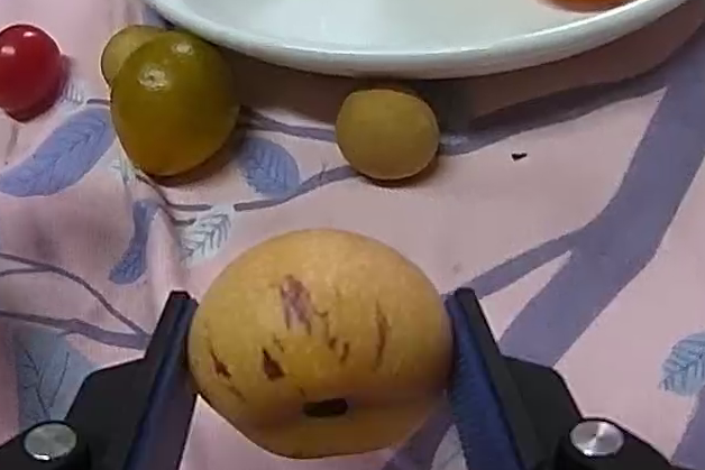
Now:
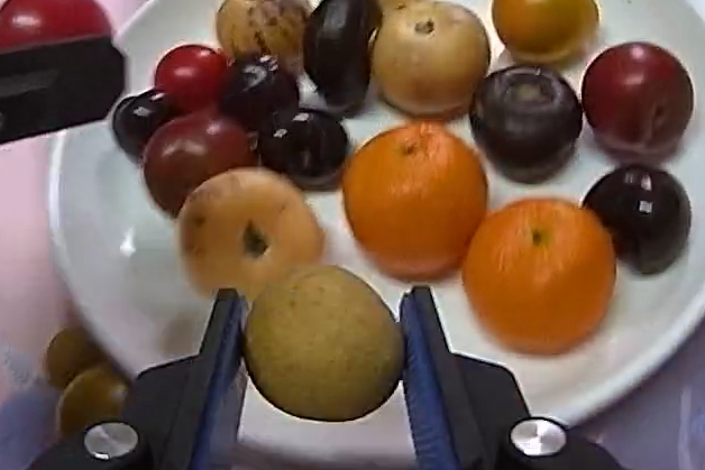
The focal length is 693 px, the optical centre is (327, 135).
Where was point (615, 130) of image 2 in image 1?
out of view
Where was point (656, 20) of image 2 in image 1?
out of view
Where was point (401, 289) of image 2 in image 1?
out of view
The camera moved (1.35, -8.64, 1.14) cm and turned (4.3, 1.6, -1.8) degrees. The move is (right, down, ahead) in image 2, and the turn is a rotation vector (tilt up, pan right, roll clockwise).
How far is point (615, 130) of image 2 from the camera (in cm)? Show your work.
In image 1: out of view, so can't triangulate
Depth by eye ≈ 22.0 cm
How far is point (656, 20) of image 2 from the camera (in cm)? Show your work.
In image 1: out of view, so can't triangulate
Depth by eye ≈ 25.3 cm
